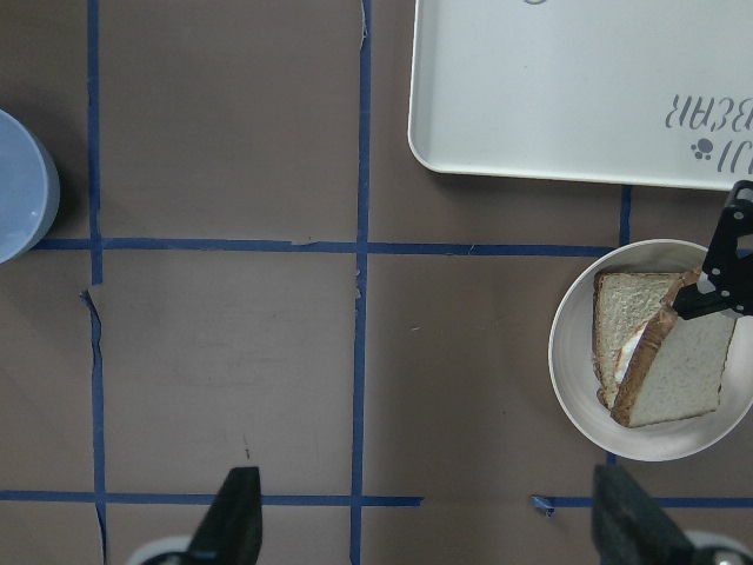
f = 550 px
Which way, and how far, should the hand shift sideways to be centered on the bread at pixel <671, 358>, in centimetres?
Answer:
right: 23.0 centimetres
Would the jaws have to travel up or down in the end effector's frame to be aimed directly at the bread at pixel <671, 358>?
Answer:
down
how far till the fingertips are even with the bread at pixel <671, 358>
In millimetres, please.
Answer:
~297 millimetres
